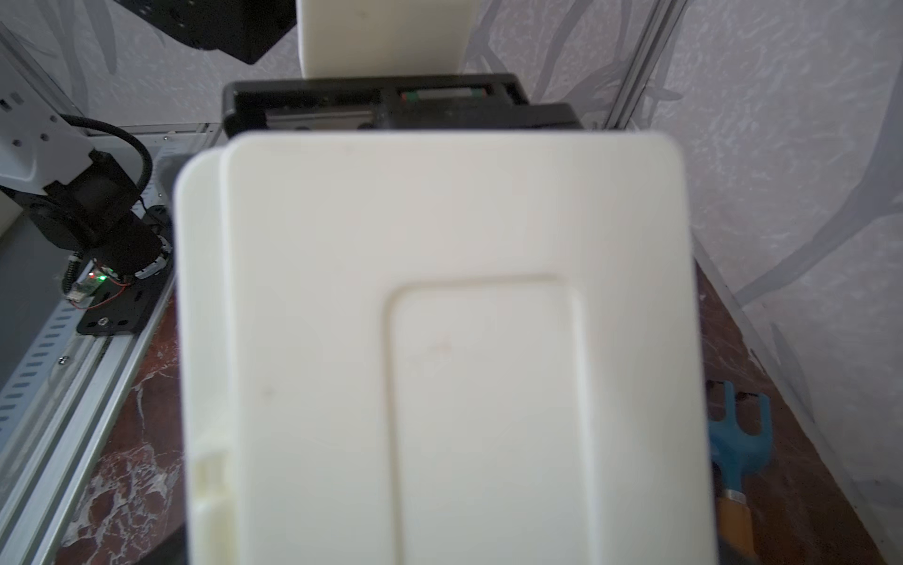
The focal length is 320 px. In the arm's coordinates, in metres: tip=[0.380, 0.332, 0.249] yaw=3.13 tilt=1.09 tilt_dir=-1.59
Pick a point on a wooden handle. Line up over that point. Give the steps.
Wooden handle: pixel (735, 519)
Going straight down, the gripper lands at: (437, 508)
Offset right in the picture ≈ 0.250 m
Offset up in the picture ≈ -0.006 m
Picture right, in the arm's axes = (cos(yaw), sin(yaw)) = (cos(3.13), sin(3.13)) = (-1.000, 0.012)
Picture up, in the arm's axes = (-sin(yaw), cos(yaw)) = (-0.012, -1.000)
Move = offset right × picture right + offset up × picture up = 0.250 × (-1.000, 0.012) + (-0.006) × (-0.012, -1.000) = (-0.250, 0.009) m
New position = tip + move = (0.380, 0.332) + (-0.250, 0.009) = (0.130, 0.341) m
Distance to move = √((-0.250)² + 0.009²) = 0.250 m
Already lined up (within 0.02 m)? 0.250 ≥ 0.02, so no
